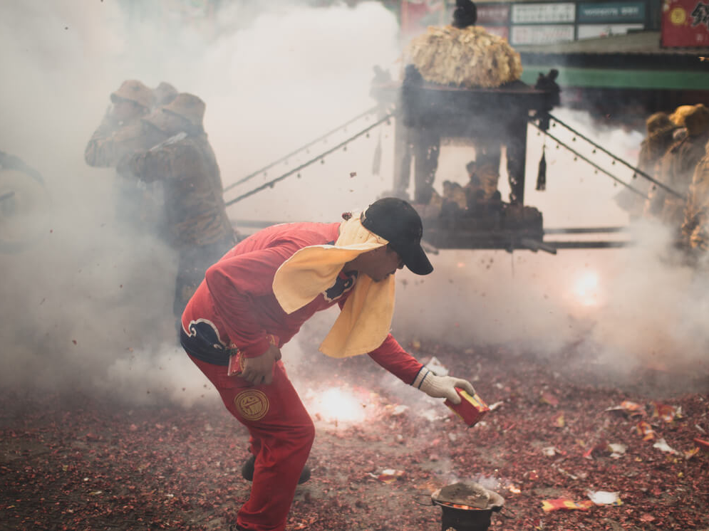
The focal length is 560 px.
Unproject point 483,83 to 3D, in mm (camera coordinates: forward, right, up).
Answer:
(5617, 1293, 1826)

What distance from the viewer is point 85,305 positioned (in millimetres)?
5348

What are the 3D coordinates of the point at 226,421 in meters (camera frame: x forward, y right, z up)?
(4.52, -1.04, -1.26)

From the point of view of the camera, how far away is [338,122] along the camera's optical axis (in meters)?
9.08

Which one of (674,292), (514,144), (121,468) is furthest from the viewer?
(674,292)

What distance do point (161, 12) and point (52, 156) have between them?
2.71 m

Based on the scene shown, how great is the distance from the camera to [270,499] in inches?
102

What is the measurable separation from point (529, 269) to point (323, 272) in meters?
6.36

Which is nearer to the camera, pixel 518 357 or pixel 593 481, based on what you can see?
pixel 593 481

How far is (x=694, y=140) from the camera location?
6.78 m

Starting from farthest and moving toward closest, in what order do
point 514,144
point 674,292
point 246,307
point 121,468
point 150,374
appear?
point 674,292
point 514,144
point 150,374
point 121,468
point 246,307

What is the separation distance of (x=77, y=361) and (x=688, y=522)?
15.8 ft

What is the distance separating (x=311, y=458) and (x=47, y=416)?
6.87ft

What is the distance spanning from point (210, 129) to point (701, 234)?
6695mm

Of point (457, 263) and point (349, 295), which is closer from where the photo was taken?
point (349, 295)

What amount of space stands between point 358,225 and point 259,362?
2.44 ft

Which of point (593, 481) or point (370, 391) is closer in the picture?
point (593, 481)

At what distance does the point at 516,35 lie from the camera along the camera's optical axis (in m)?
15.0

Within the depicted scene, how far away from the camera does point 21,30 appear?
544 cm

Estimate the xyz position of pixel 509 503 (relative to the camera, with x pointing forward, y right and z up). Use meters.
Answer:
(3.55, 0.99, -1.51)

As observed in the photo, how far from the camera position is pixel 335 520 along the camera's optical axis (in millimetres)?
3289

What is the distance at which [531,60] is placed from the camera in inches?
551

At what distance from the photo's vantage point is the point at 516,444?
14.4 feet
